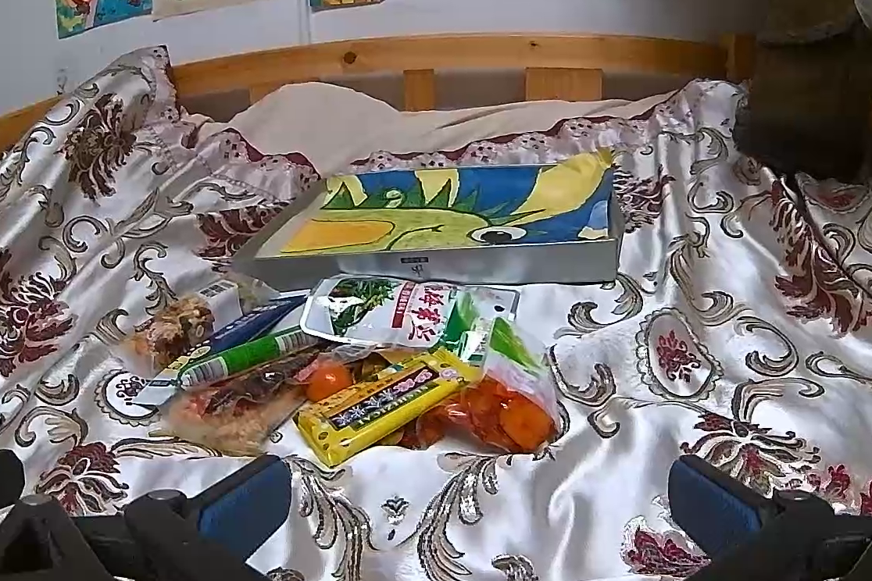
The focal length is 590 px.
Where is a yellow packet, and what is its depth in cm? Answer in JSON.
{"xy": [388, 404], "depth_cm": 34.2}
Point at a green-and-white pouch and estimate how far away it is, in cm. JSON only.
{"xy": [396, 311], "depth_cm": 43.7}
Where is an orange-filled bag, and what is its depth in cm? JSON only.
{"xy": [504, 408], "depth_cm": 30.9}
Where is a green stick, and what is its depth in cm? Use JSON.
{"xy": [247, 359], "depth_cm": 38.7}
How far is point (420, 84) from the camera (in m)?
0.868
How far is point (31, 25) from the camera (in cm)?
83.5
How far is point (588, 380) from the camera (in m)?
0.380
